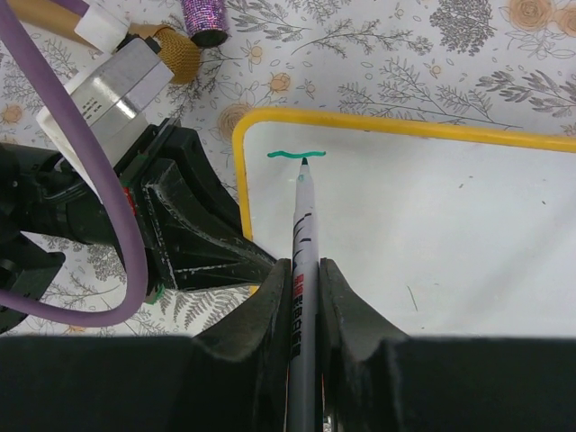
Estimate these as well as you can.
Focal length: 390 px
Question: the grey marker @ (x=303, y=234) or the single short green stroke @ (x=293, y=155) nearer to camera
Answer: the grey marker

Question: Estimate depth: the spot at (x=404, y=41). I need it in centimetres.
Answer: ~35.8 cm

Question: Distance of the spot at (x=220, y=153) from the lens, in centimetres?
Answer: ~37.8 cm

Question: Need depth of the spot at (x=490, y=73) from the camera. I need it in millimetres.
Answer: ~346 mm

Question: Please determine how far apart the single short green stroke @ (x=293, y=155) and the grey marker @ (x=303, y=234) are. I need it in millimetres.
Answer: ~67 mm

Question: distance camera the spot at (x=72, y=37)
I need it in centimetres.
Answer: ~37.7 cm

